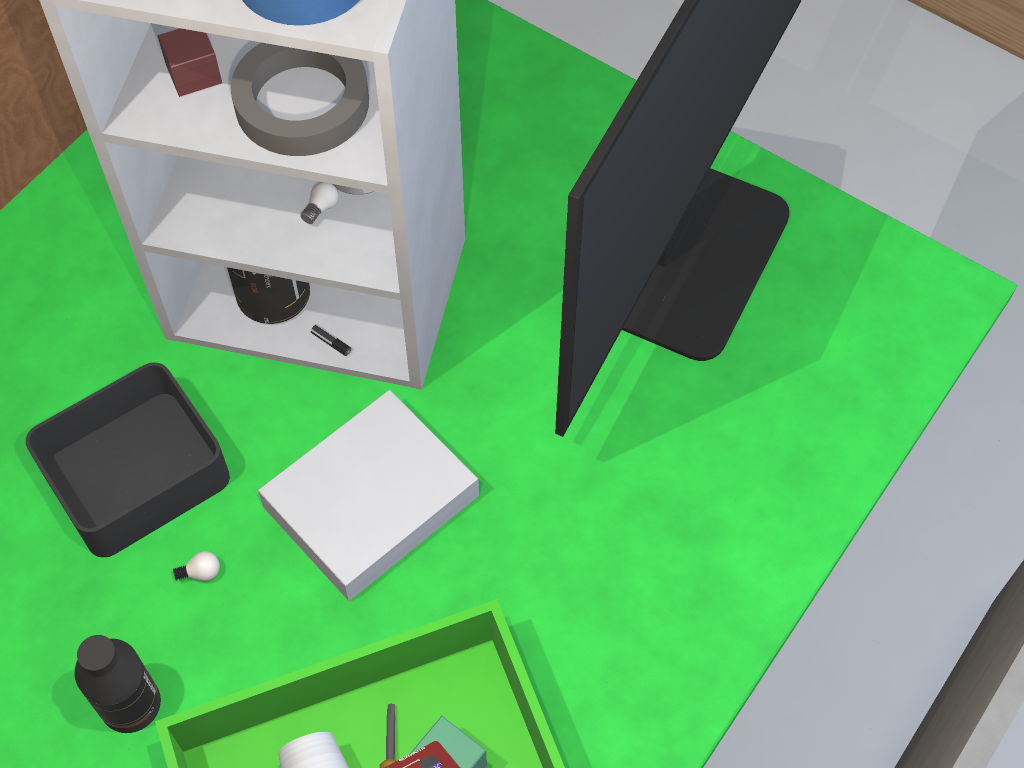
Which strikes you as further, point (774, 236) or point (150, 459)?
point (774, 236)

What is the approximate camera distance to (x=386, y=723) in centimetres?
134.6

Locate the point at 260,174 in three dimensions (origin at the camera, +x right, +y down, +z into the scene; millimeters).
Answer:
(-232, -193, 1436)

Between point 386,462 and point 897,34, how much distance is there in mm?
1535

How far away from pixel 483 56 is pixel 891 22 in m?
1.136

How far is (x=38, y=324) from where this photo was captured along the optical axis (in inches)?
61.19

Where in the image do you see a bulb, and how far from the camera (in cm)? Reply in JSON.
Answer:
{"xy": [199, 567], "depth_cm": 139.9}

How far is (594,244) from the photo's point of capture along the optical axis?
1.181m

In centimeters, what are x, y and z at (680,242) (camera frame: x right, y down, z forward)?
(17.2, -14.5, 159.2)

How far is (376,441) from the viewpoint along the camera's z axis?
144.7cm

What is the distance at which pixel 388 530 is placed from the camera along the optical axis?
140.3 cm

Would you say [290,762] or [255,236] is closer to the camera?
[290,762]

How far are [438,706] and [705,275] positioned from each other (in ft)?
1.690

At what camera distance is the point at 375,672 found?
1.350 metres

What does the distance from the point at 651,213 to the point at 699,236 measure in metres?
0.263

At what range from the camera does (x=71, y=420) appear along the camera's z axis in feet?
4.774

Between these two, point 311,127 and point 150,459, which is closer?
point 311,127

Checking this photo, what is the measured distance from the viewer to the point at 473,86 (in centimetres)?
170.5
